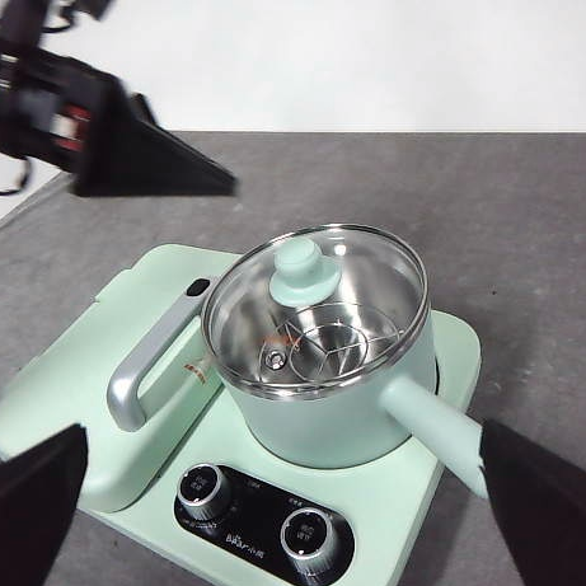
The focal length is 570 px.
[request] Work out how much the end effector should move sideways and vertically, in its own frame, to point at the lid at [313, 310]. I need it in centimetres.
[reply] 2.0 cm to the right, then 7.4 cm down
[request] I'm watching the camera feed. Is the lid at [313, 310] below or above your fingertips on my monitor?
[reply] above
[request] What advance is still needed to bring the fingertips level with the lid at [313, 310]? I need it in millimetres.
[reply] 258 mm
